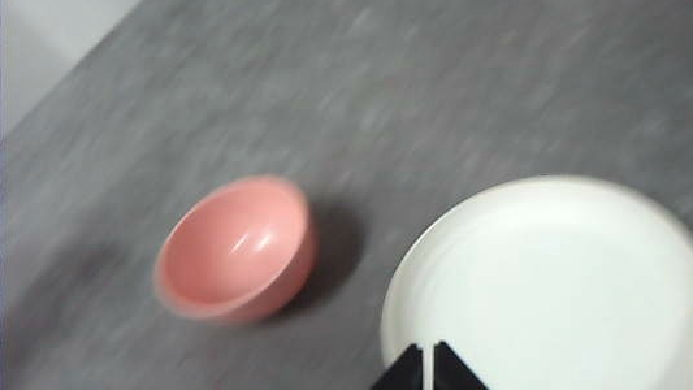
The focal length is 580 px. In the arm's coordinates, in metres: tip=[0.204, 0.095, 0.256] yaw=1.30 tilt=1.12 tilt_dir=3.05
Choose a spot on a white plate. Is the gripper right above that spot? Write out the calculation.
White plate: pixel (557, 310)
Going straight down, the gripper lands: below the image
Error right in the image ≈ 0.009 m
Error up in the image ≈ 0.149 m
Image right, in the arm's axes = (cos(yaw), sin(yaw)) = (cos(1.30), sin(1.30)) = (0.267, 0.964)
Image up, in the arm's axes = (-sin(yaw), cos(yaw)) = (-0.964, 0.267)
Move = error right × image right + error up × image up = 0.009 × (0.267, 0.964) + 0.149 × (-0.964, 0.267) = (-0.141, 0.048) m
Target = tip + move = (0.204, 0.095) + (-0.141, 0.048) = (0.063, 0.143) m
Length of the move = √((-0.141)² + 0.048²) = 0.149 m
Lined up (within 0.02 m)? 0.149 ≥ 0.02, so no
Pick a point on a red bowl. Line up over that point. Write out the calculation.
Red bowl: pixel (238, 248)
Going straight down, the gripper lands: below the image
Error right in the image ≈ -0.236 m
Error up in the image ≈ 0.244 m
Image right, in the arm's axes = (cos(yaw), sin(yaw)) = (cos(1.30), sin(1.30)) = (0.267, 0.964)
Image up, in the arm's axes = (-sin(yaw), cos(yaw)) = (-0.964, 0.267)
Move = error right × image right + error up × image up = -0.236 × (0.267, 0.964) + 0.244 × (-0.964, 0.267) = (-0.298, -0.162) m
Target = tip + move = (0.204, 0.095) + (-0.298, -0.162) = (-0.094, -0.067) m
Length of the move = √((-0.298)² + (-0.162)²) = 0.339 m
Lined up already (within 0.02 m)? 0.339 ≥ 0.02, so no
